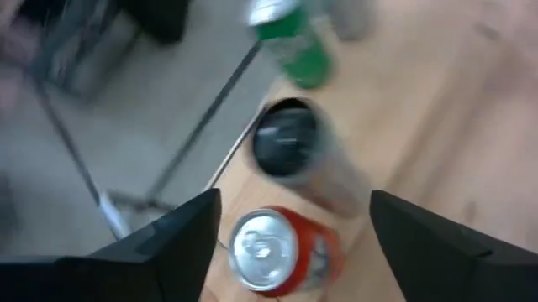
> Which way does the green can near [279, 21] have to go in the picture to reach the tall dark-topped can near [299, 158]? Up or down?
Down
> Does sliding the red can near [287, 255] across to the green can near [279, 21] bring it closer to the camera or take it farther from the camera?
Farther
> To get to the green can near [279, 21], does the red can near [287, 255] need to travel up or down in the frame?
Up
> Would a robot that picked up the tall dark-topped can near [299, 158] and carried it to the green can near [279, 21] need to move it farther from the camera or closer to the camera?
Farther
